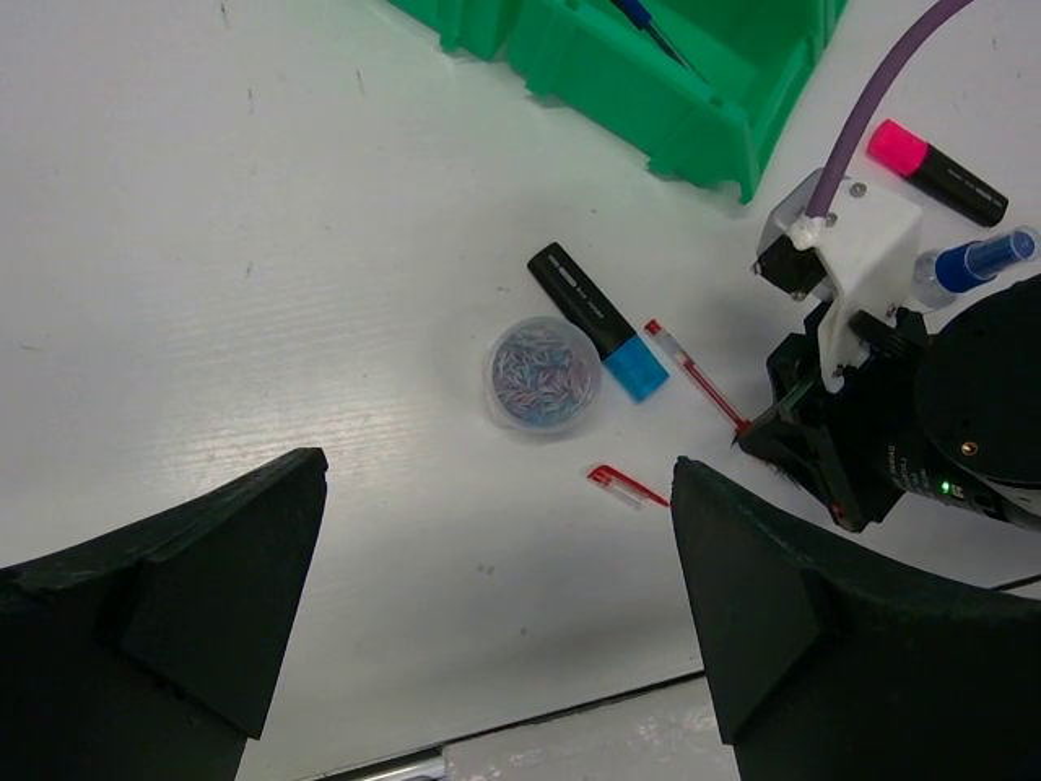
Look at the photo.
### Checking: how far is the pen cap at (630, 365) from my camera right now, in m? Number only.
0.370

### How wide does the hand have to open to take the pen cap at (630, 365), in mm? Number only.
32

